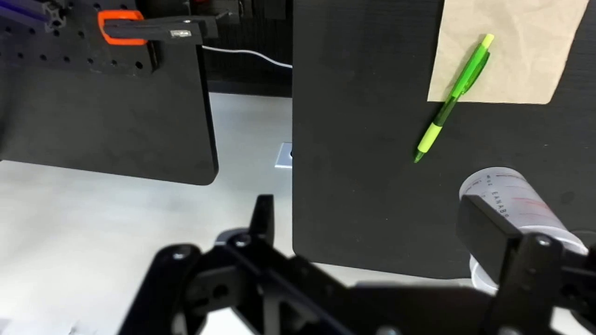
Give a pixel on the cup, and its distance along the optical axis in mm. (526, 200), 302 millimetres
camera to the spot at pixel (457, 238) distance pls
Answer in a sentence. In camera coordinates, the spot at pixel (457, 238) has a depth of 416 millimetres.
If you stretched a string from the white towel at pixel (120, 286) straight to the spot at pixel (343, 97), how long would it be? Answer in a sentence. I don't see any white towel in this image.
